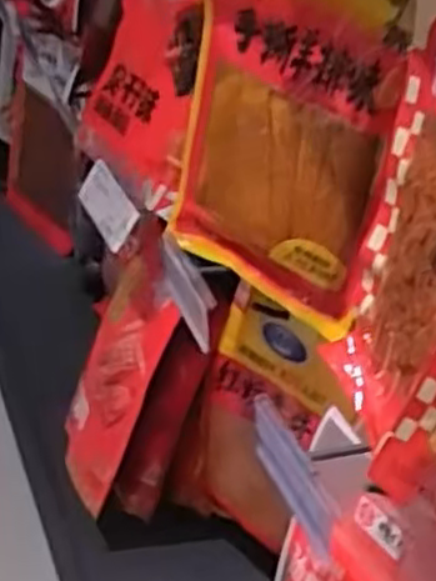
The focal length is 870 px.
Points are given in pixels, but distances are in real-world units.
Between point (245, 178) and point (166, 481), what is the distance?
339mm

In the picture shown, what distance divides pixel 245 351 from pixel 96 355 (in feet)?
0.639

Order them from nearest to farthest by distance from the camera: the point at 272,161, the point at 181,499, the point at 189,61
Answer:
1. the point at 272,161
2. the point at 189,61
3. the point at 181,499

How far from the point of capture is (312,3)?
0.562m

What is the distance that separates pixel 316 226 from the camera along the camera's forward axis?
0.588 meters

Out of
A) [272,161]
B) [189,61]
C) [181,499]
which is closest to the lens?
[272,161]

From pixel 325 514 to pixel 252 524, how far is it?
0.358 m

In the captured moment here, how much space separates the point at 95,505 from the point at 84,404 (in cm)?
10.5

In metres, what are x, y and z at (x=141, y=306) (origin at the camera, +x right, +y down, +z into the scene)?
(-0.068, 0.017, 0.814)

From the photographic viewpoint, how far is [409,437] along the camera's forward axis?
42.2 cm

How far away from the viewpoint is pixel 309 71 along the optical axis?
0.571 meters

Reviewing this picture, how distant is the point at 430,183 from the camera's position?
45.1cm

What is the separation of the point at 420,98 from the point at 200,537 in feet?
1.652

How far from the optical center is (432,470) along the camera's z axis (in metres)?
0.444

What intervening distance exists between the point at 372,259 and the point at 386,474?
13.1 cm

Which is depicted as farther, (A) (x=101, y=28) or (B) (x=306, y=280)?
(A) (x=101, y=28)

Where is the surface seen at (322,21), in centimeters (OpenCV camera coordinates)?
(6.7, -16.5, 56.6)

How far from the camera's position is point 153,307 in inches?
31.27

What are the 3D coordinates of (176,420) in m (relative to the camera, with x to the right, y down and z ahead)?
(-0.037, 0.119, 0.794)

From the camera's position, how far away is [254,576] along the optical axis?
773 millimetres

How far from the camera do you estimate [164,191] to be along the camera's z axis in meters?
0.712

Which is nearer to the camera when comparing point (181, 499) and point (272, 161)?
point (272, 161)
